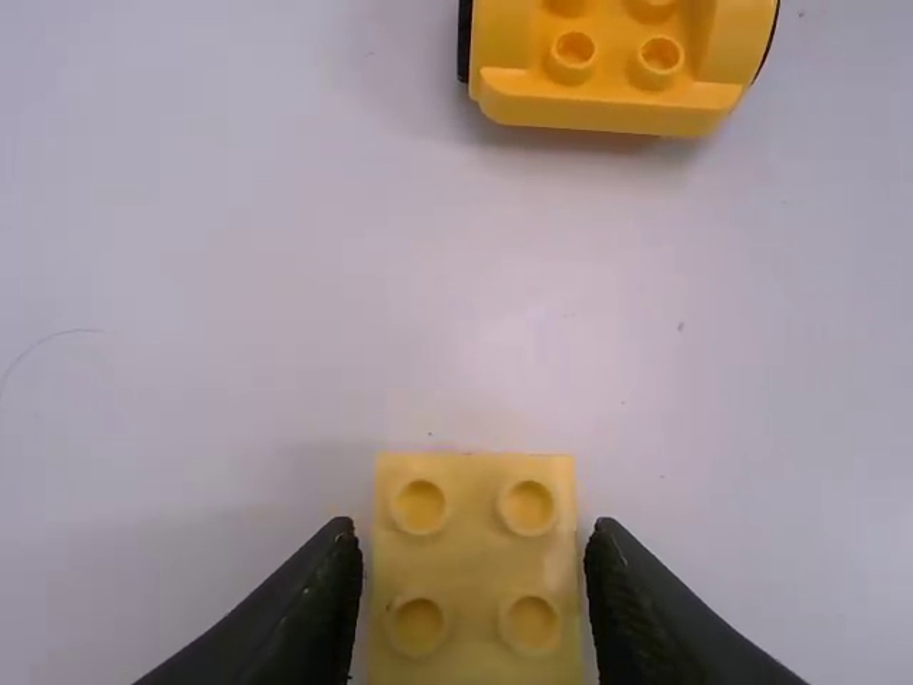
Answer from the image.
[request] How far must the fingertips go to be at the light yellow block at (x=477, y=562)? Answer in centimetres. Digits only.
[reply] 0.5
